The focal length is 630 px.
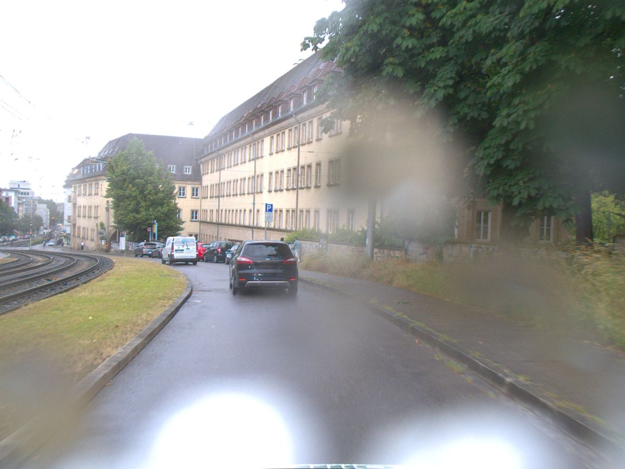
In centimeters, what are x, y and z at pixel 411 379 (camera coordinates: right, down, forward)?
(111, 154, 706)

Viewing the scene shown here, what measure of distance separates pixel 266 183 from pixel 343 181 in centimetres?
2296

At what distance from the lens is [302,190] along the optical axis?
2291 inches

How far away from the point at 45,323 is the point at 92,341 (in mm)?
2074

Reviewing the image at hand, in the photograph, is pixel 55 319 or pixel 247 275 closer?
pixel 55 319

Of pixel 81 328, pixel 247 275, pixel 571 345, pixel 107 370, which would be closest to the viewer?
pixel 107 370

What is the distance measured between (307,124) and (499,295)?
152 feet

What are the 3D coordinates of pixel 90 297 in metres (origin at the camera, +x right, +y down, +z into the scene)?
(-5.27, 1.42, 14.97)

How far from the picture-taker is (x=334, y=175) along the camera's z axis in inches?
1993

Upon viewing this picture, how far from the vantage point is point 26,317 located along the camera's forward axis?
37.4ft

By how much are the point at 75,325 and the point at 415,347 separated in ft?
17.4

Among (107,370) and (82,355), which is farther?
(82,355)

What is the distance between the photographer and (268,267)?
16.3 m

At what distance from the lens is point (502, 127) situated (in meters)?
14.4

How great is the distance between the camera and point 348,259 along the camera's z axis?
25.9m

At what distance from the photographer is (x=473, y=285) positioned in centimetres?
1459

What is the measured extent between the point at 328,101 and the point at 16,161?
75.0ft

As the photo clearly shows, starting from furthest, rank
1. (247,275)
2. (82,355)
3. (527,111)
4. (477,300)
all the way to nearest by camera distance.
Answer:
(247,275) → (477,300) → (527,111) → (82,355)

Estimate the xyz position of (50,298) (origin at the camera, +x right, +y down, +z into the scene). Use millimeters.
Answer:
(-6303, 1473, 15192)

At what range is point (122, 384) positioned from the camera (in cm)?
675

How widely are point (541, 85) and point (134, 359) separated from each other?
8.92 meters

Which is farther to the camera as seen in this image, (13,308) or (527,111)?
(13,308)

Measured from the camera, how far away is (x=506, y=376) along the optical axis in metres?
6.53
